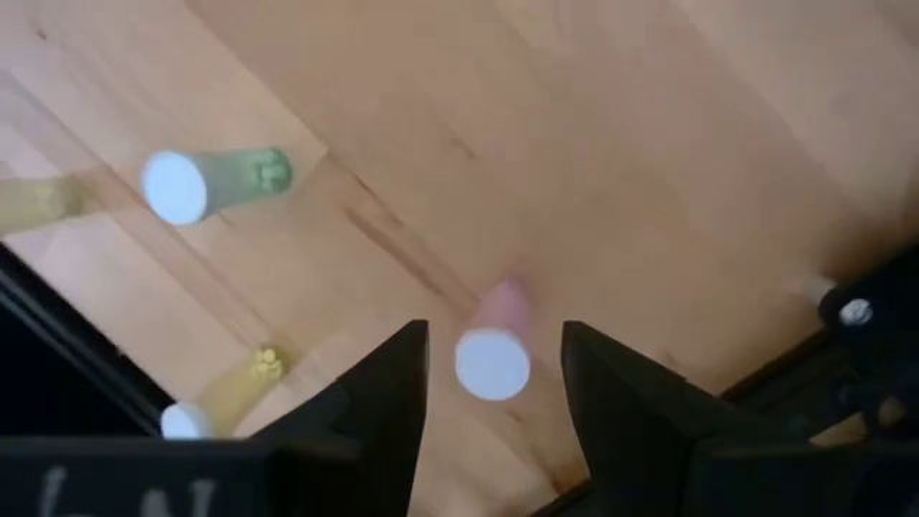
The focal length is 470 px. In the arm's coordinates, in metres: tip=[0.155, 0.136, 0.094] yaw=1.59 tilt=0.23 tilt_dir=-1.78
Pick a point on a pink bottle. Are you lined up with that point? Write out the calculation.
Pink bottle: at (493, 365)
Going straight down, the gripper lands at: (534, 228)
Gap right in the picture ≈ -0.009 m
Gap up in the picture ≈ -0.035 m
Picture right, in the arm's axes = (cos(yaw), sin(yaw)) = (cos(1.59), sin(1.59)) = (-0.019, 1.000)
Picture up, in the arm's axes = (-sin(yaw), cos(yaw)) = (-1.000, -0.019)
Move = gap right · picture right + gap up · picture up = -0.009 · (-0.019, 1.000) + (-0.035) · (-1.000, -0.019) = (0.035, -0.008) m
Goal = tip + move = (0.155, 0.136) + (0.035, -0.008) = (0.190, 0.128) m
Distance to move = √(0.035² + (-0.008)²) = 0.036 m
Lined up (within 0.02 m)? 0.036 ≥ 0.02, so no
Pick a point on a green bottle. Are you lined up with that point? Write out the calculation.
Green bottle: at (201, 183)
Going straight down, the gripper lands at: (534, 228)
Gap right in the picture ≈ -0.115 m
Gap up in the picture ≈ 0.026 m
Picture right, in the arm's axes = (cos(yaw), sin(yaw)) = (cos(1.59), sin(1.59)) = (-0.019, 1.000)
Picture up, in the arm's axes = (-sin(yaw), cos(yaw)) = (-1.000, -0.019)
Move = gap right · picture right + gap up · picture up = -0.115 · (-0.019, 1.000) + 0.026 · (-1.000, -0.019) = (-0.024, -0.115) m
Goal = tip + move = (0.155, 0.136) + (-0.024, -0.115) = (0.131, 0.021) m
Distance to move = √((-0.024)² + (-0.115)²) = 0.117 m
Lined up (within 0.02 m)? 0.117 ≥ 0.02, so no
